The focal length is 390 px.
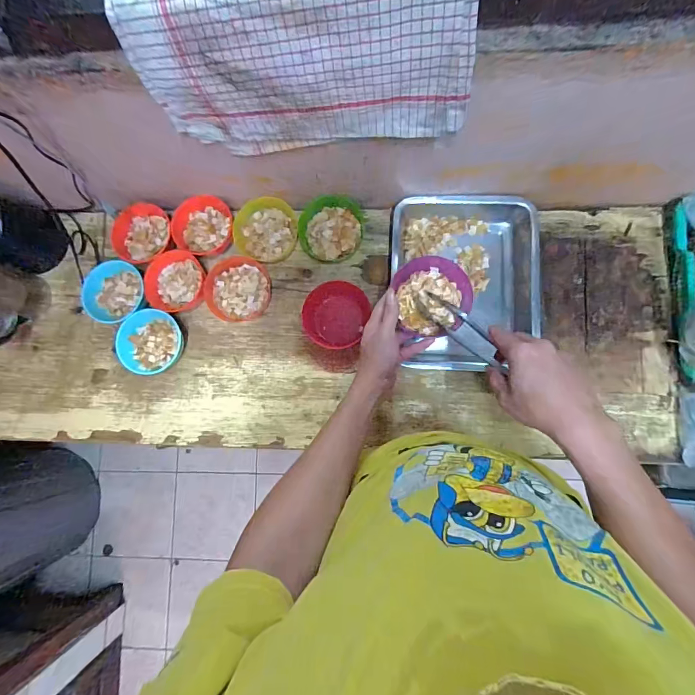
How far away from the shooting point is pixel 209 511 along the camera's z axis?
147.8 centimetres

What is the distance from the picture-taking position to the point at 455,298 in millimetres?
576

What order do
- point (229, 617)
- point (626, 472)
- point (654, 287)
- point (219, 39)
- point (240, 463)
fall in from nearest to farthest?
point (229, 617) → point (626, 472) → point (219, 39) → point (654, 287) → point (240, 463)

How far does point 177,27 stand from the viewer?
1.291 ft

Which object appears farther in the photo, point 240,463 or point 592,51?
point 240,463

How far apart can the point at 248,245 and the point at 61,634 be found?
1.28 m

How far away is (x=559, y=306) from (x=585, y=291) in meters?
0.05

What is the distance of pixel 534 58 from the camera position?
0.41 m

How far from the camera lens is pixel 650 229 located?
68.9 centimetres

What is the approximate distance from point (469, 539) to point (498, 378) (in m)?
0.22

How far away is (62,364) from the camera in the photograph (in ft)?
2.39

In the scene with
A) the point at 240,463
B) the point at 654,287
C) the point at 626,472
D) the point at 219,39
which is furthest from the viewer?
the point at 240,463

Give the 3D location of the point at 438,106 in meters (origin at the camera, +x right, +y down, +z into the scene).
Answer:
(0.107, -0.283, 0.461)

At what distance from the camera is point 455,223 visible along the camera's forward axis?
0.72m

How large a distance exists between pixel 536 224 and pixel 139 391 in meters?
0.76

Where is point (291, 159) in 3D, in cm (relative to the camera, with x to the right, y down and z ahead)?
(-8.6, -28.9, 60.3)

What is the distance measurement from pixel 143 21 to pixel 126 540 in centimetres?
157.2

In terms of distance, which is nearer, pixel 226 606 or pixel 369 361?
pixel 226 606

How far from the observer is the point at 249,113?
48.7cm

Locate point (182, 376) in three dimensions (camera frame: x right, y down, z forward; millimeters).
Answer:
(-301, 53, 715)

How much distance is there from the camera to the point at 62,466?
4.182 feet

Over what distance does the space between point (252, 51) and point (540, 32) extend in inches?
11.59

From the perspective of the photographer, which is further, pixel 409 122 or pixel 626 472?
pixel 409 122
